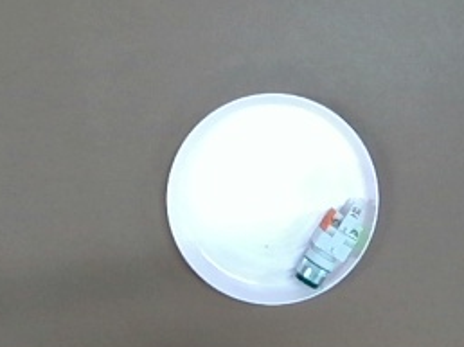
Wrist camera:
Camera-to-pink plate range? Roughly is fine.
62 cm

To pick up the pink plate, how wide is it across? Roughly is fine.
19 cm

